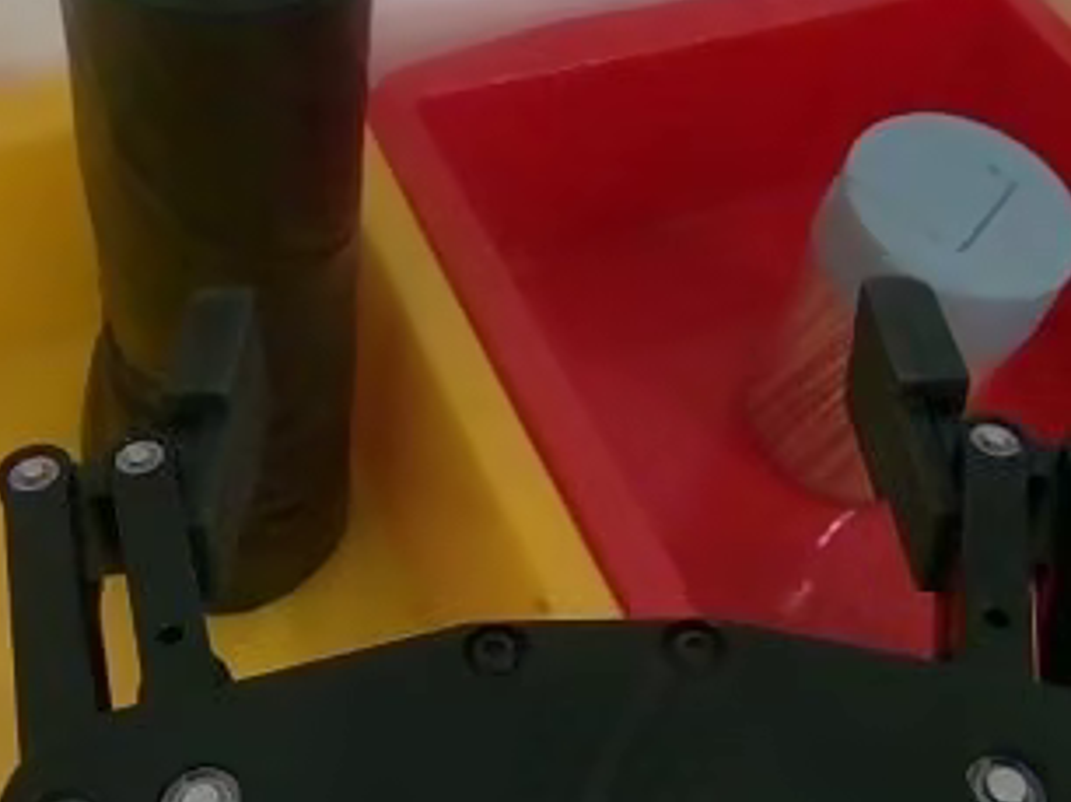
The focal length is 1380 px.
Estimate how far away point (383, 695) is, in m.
0.114
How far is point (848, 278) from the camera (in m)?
0.289
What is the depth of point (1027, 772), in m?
0.106
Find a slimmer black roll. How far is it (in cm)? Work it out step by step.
Location: (225, 162)
Endpoints: (89, 203), (362, 203)
Span in the image = 362 - 89 = 273 px
Actual span ~ 4.1 cm
Distance = focal length * actual span / span in the image = 1380 * 4.1 / 273 = 20.7 cm
